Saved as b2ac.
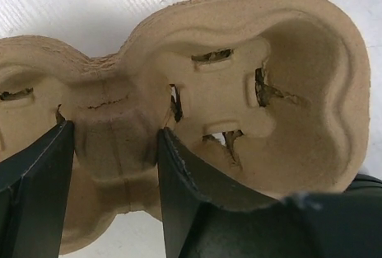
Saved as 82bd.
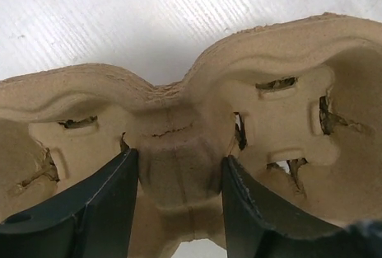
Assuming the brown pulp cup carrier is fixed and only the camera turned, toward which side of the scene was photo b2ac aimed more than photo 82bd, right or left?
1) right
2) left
1) right
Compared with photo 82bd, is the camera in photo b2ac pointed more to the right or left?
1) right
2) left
1) right
